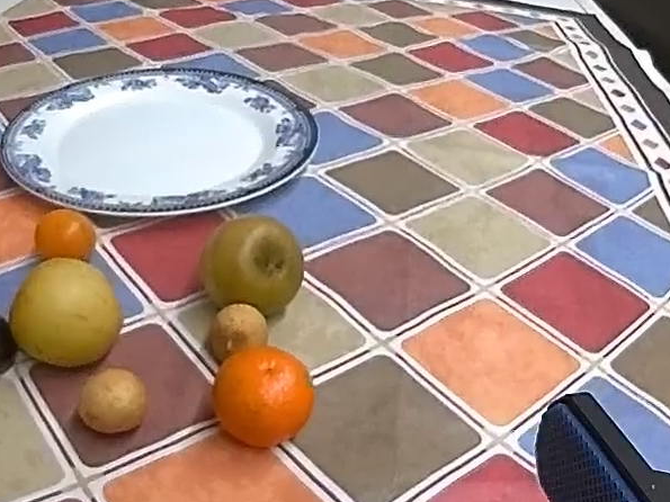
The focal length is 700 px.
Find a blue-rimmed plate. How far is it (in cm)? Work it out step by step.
Position in the image: (162, 140)
Edges: (2, 161), (313, 122)
Size in pixels = √((313 − 2)² + (161 − 122)²) = 313 px
Real size ≈ 21.3 cm
Depth = focal length × real size ÷ size in pixels = 700 × 21.3 ÷ 313 = 47.6 cm
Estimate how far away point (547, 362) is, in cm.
30.6
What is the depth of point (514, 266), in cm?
37.3
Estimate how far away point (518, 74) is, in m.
0.63
